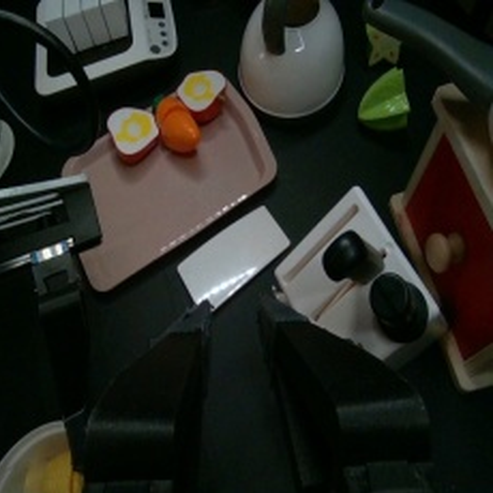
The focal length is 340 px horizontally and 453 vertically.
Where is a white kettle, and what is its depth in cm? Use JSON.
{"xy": [301, 54], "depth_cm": 35.0}
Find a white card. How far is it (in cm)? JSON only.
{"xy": [236, 258], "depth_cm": 33.4}
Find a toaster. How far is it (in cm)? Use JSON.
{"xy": [106, 26], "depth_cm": 44.1}
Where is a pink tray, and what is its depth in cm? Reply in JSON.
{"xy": [136, 204], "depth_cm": 36.9}
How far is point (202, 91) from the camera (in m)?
0.386
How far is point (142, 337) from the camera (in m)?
0.316
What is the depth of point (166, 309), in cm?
32.4
